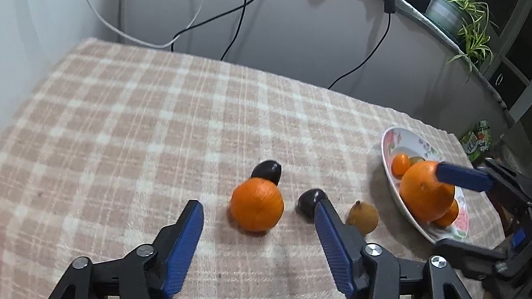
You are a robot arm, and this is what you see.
If the robot visits the small orange at <257, 209> first and then the brown round fruit at <362, 216>, which way does it travel between them, left or right?

right

If the brown round fruit at <362, 216> were nudged slightly leftward in the image, would it get farther sideways from the small orange at <257, 209>?

no

Trimming one side off the image so that the part of the flowered plate at <409, 139> is cut out, which side goes, the left or right?

right

Pushing the flowered plate at <409, 139> from its right side in the image, would it travel toward the edge or the middle of the photo?

the middle

